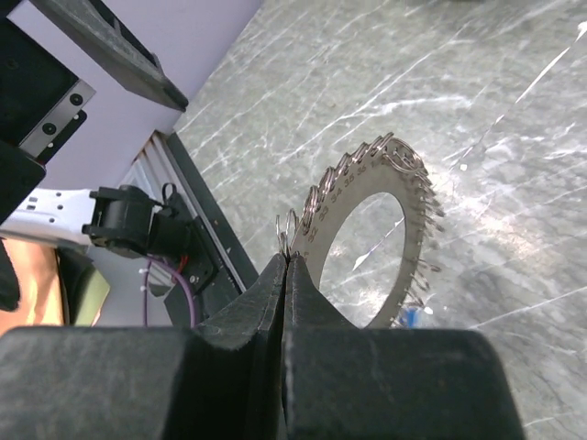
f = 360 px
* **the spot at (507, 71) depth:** 0.352 m
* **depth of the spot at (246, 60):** 0.634 m
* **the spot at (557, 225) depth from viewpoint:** 0.291 m
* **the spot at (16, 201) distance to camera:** 0.176 m
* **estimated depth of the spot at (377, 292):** 0.366 m
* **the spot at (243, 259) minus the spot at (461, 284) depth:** 0.175 m
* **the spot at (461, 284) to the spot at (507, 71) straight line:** 0.215 m
